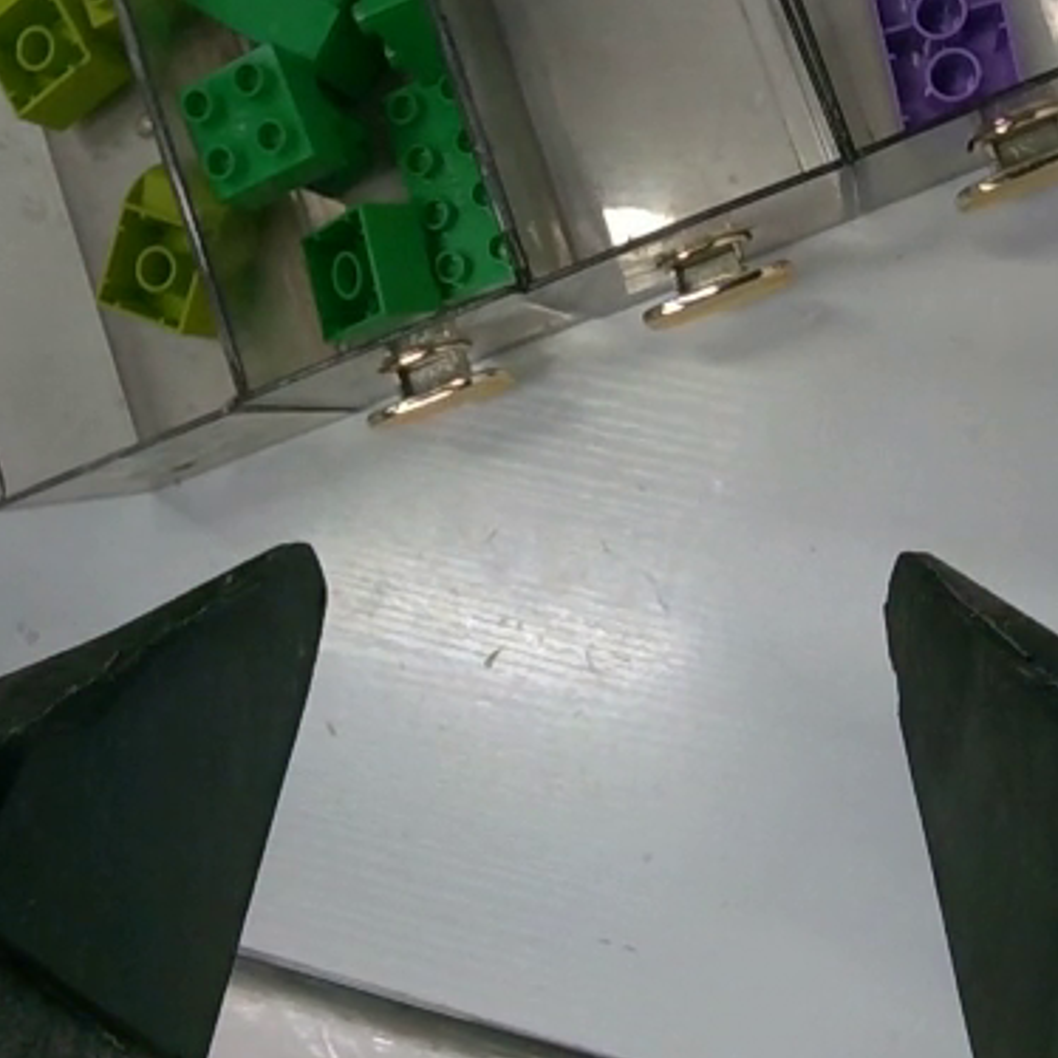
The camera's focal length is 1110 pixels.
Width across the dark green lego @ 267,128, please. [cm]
approximately 3.7cm

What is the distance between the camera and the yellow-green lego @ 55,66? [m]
approximately 0.335m

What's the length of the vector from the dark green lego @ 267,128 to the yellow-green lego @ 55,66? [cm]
approximately 10.2cm

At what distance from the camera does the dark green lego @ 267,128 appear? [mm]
approximately 285mm

